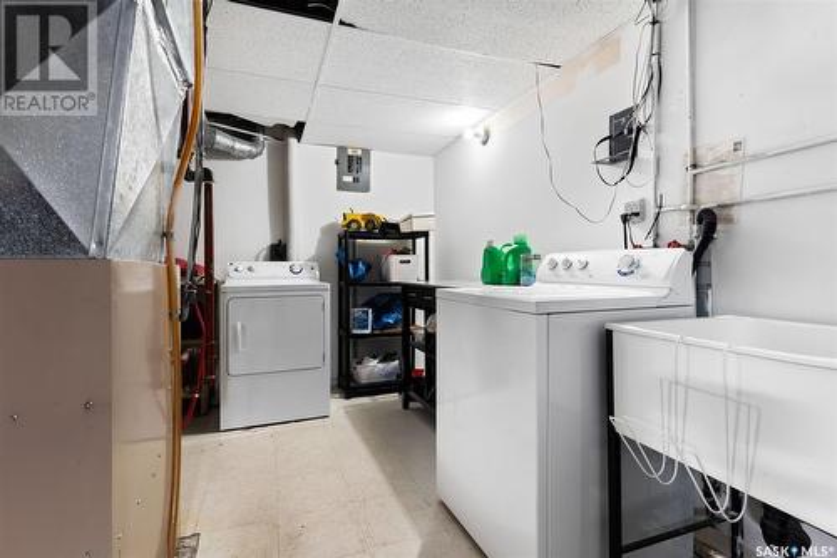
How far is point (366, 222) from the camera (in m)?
3.287
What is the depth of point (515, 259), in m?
2.125
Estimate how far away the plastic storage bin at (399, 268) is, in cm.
329.3
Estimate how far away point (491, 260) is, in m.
2.180
